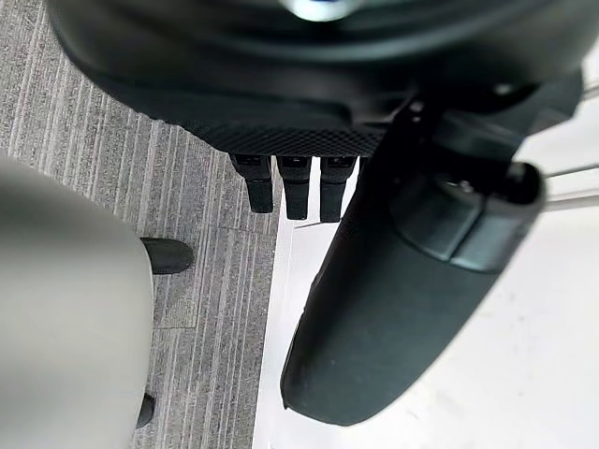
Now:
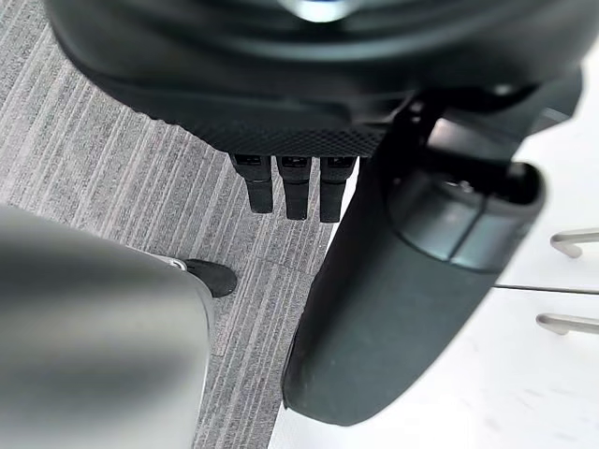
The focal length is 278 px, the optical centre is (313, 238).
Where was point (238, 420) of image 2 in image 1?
[223, 382]
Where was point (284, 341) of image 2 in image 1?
[254, 302]
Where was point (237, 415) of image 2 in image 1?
[221, 378]
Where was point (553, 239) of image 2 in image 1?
hidden
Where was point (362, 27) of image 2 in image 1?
on the gripper
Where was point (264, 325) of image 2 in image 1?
[231, 290]
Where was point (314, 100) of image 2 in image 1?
on the gripper
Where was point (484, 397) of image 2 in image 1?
hidden
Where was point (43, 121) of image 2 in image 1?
out of view
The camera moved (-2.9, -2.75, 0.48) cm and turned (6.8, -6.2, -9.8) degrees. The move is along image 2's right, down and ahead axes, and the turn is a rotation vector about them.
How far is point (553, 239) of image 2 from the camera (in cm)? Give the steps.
Same point in image 1: hidden, so can't triangulate
Depth ~ 22.3 cm
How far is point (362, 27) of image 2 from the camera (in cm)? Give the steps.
Same point in image 1: it moves with the camera, so can't triangulate
Depth ~ 3.8 cm
